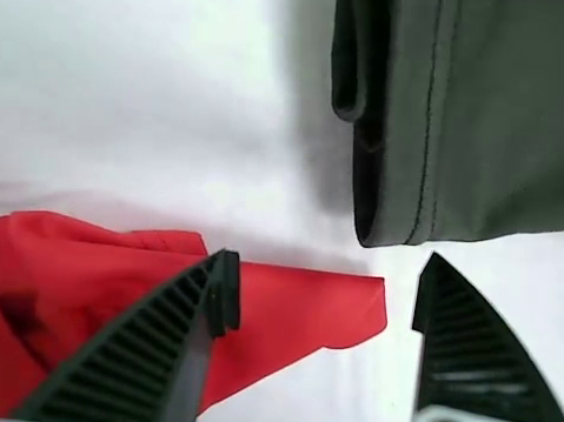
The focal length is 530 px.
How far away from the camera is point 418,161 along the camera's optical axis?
0.487ft

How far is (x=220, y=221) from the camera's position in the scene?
17.2 cm

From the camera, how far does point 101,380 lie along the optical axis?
0.087 meters

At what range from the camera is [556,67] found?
0.149 m

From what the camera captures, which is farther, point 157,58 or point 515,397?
point 157,58

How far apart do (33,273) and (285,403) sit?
0.344ft

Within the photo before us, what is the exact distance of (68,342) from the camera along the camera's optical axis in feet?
0.509

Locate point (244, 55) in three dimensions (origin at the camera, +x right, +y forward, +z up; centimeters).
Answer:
(-1.1, 15.1, 4.5)

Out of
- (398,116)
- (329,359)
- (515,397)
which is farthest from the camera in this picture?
(329,359)

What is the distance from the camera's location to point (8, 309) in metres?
0.152

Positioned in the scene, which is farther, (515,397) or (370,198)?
(370,198)

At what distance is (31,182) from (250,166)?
69 millimetres

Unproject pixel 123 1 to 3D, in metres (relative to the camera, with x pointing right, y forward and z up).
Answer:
(-0.044, 0.145, 0.058)

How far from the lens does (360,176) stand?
15.8 centimetres

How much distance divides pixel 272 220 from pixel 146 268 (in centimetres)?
4.3

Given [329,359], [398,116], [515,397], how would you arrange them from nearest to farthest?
[515,397]
[398,116]
[329,359]

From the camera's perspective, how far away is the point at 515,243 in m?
0.178

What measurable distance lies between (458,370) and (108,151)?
0.386 feet

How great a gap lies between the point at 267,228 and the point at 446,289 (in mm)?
72

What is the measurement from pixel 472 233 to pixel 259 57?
0.083 meters

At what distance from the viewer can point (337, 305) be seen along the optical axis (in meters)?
0.168

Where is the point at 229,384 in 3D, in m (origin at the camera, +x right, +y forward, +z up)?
(-0.018, 0.181, -0.059)
